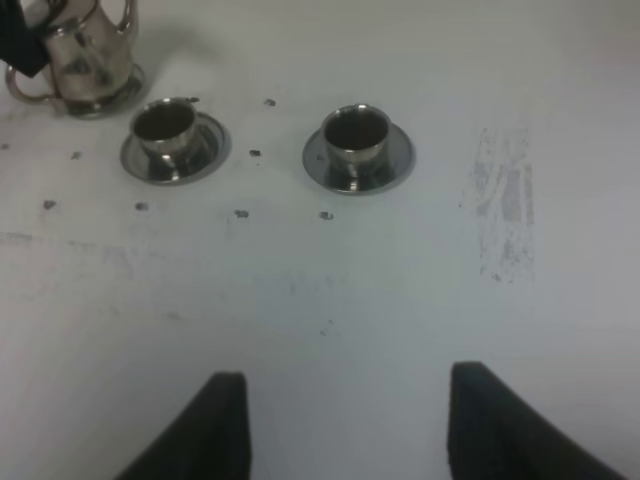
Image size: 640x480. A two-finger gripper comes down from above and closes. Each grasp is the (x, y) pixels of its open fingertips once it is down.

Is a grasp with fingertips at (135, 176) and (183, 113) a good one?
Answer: Yes

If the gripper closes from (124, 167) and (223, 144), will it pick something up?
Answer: Yes

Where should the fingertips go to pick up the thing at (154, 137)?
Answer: [[126, 164], [220, 135]]

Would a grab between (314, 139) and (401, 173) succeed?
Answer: Yes

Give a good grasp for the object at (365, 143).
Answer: [[310, 166], [408, 160]]

